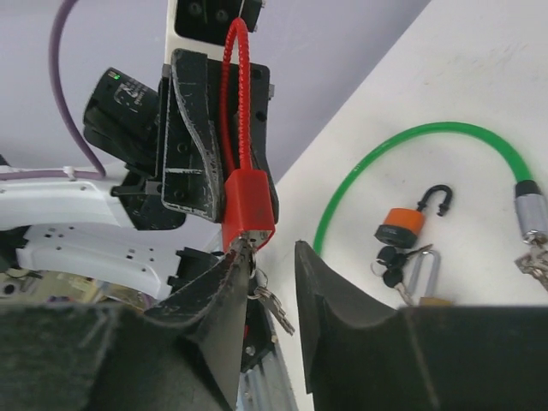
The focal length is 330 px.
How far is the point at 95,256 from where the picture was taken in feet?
1.424

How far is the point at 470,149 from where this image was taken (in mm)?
376

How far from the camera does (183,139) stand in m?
0.214

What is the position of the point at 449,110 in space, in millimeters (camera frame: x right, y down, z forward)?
(228, -127, 431)

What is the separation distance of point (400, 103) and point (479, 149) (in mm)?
188

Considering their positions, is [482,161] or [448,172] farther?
[448,172]

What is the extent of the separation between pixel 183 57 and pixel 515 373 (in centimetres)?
21.9

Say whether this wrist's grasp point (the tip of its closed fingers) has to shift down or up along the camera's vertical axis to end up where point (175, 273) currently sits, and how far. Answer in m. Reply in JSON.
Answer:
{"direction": "down", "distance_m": 0.074}

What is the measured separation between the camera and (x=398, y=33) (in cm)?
70.3

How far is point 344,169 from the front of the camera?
0.550 m

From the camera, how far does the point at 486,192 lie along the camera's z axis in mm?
333

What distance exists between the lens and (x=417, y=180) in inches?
16.31

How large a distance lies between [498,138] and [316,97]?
44.4 centimetres

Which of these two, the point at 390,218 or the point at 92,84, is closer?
the point at 390,218

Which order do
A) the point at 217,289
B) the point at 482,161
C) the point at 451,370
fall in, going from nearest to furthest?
the point at 451,370 → the point at 217,289 → the point at 482,161

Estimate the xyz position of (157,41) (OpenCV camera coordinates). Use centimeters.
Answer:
(-21.6, -30.6, 60.9)

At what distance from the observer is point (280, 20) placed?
0.641 m

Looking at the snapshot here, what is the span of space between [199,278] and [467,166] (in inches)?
14.33

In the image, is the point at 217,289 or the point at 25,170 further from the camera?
the point at 25,170

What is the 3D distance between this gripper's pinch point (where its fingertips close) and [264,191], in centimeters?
2.5

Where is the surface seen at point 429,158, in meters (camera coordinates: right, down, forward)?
(0.193, -0.061, 0.416)

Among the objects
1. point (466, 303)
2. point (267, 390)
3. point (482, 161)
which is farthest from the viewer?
point (267, 390)

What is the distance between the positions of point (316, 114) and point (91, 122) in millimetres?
549

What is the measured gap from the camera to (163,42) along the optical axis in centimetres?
62.2

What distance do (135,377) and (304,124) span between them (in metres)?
0.750

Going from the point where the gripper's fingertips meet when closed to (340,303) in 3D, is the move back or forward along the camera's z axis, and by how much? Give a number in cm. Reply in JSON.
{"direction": "back", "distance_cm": 7.1}

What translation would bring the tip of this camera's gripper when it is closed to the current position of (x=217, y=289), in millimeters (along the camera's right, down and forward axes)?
(-14, 4, -61)
